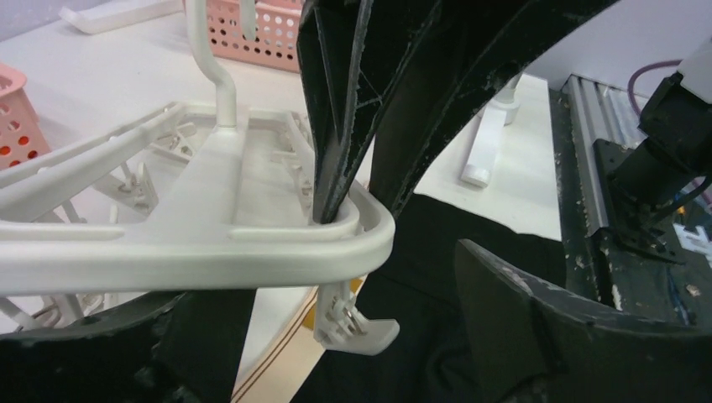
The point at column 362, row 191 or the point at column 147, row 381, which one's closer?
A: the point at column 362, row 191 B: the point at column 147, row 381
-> B
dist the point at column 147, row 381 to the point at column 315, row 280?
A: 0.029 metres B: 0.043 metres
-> B
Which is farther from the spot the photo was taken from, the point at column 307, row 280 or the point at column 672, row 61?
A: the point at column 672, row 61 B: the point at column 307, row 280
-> A
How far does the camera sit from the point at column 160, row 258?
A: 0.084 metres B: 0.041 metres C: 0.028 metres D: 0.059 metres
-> A
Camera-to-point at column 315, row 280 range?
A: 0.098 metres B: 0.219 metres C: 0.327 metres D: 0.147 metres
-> A
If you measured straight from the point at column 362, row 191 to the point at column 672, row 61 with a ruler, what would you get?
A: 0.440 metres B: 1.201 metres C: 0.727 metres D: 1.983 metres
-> C
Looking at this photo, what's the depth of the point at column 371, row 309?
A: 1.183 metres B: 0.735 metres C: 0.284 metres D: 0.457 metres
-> C
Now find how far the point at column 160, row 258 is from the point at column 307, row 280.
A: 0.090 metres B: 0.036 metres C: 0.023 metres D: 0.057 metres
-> B
